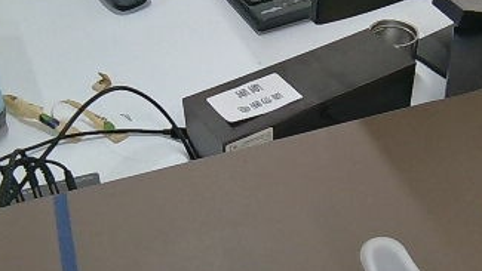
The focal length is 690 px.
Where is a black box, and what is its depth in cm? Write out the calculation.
Location: (355, 77)
Edge pixels: (185, 118), (414, 61)
Size in pixels = sqrt((414 - 185)^2 + (118 - 61)^2) = 236 px
Actual size: about 23.8 cm
Depth = focal length * actual size / size in pixels = 690 * 23.8 / 236 = 69.6 cm
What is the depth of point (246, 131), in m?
0.624
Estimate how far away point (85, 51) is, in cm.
83.7
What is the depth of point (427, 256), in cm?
46.7
